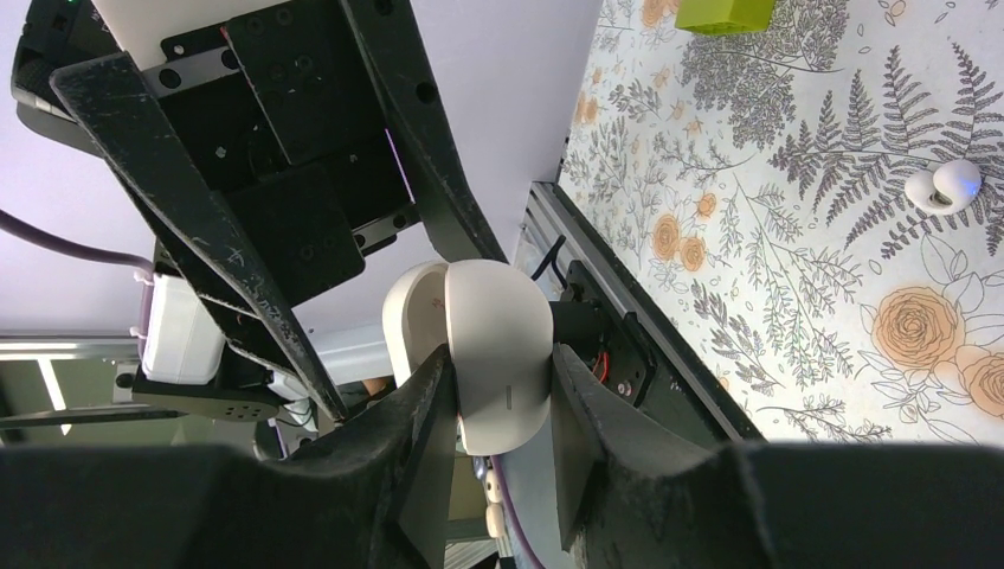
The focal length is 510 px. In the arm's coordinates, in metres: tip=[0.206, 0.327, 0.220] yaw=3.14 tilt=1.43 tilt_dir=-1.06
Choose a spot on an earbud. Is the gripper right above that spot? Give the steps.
Earbud: pixel (943, 192)
Spot straight below the gripper: (504, 353)
Gap right in the image ≈ -0.005 m (measured parallel to the ground, though from here the point appears right of the landing spot)
Gap up in the image ≈ 0.072 m
Image right, in the arm's axes = (cos(yaw), sin(yaw)) = (cos(3.14), sin(3.14)) = (-1.000, 0.002)
Image up, in the arm's axes = (-sin(yaw), cos(yaw)) = (-0.002, -1.000)
Move = gap right * image right + gap up * image up = -0.005 * (-1.000, 0.002) + 0.072 * (-0.002, -1.000) = (0.005, -0.072) m
Target = tip + move = (0.206, 0.327) + (0.005, -0.072) = (0.211, 0.255) m
Distance to move = sqrt(0.005^2 + (-0.072)^2) = 0.072 m
Lined up (within 0.02 m)? 0.072 >= 0.02, so no
